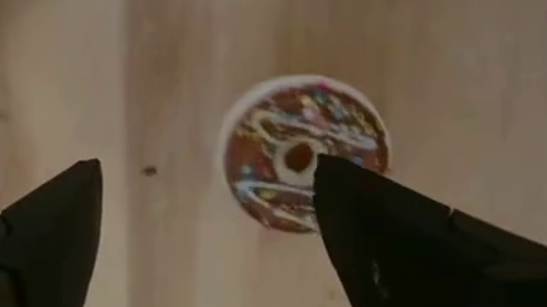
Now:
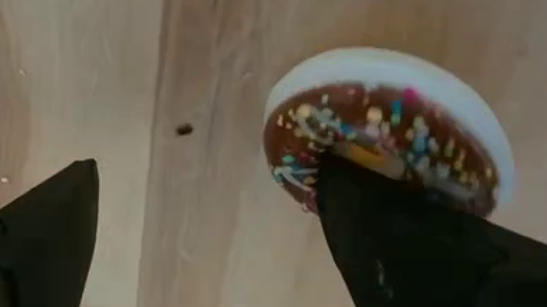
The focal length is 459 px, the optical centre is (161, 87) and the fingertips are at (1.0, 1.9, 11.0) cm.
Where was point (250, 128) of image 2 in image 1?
[200, 163]
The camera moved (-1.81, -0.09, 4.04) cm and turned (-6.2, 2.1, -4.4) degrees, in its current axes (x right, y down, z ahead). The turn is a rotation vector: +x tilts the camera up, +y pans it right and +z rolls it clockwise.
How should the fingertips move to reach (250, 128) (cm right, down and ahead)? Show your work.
In image 1: (200, 163)
Lens distortion: small
Corrected for the turn = (200, 163) rotated by (6.2, -2.1, 4.4) degrees = (179, 115)
Shift in x = 179 - 250 = -71 px
Pixels from centre = 179 - 161 = 18 px
Depth = (focal length × move right - pixels from centre × move ahead) / shift = (459 × (-1.81) - 18 × 4.04) / (-71) = (-830.79 - 72.72) / (-71) = -903.51 / (-71) = 12.7 cm
Right of the camera = (x - centre x) × depth / focal length = (250 - 161) × 12.7 / 459 = 2.5 cm
Down from the camera = (y - centre y) × depth / focal length = (128 - 87) × 12.7 / 459 = 1.1 cm
Offset = (right, down, depth) - fingertips = (2.5, 1.1, 12.7) - (1.0, 1.9, 11.0) = (1.5, -0.8, 1.7) cm
Would the fingertips close on that exact spot? no
